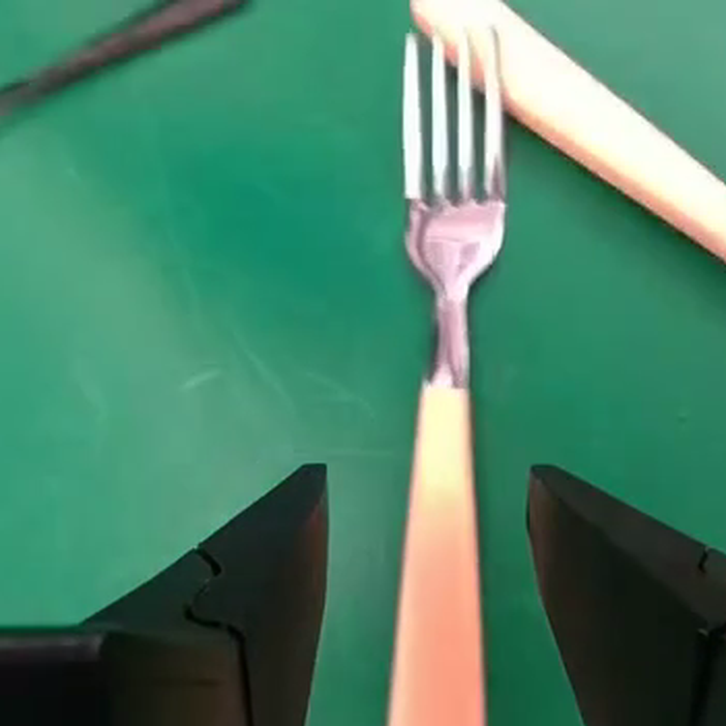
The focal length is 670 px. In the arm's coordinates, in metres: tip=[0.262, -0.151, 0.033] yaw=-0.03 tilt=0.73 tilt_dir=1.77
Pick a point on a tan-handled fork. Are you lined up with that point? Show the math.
Tan-handled fork: at (454, 218)
Where the gripper would land if lowered straight down: (444, 520)
Gap right in the image ≈ 0.005 m
Gap up in the image ≈ 0.069 m
Image right, in the arm's axes = (cos(yaw), sin(yaw)) = (cos(-0.03), sin(-0.03)) = (1.000, -0.030)
Image up, in the arm's axes = (-sin(yaw), cos(yaw)) = (0.030, 1.000)
Move = gap right * image right + gap up * image up = 0.005 * (1.000, -0.030) + 0.069 * (0.030, 1.000) = (0.007, 0.069) m
Target = tip + move = (0.262, -0.151) + (0.007, 0.069) = (0.269, -0.082) m
Distance to move = sqrt(0.007^2 + 0.069^2) = 0.069 m
Lined up (within 0.02 m)? 0.069 >= 0.02, so no
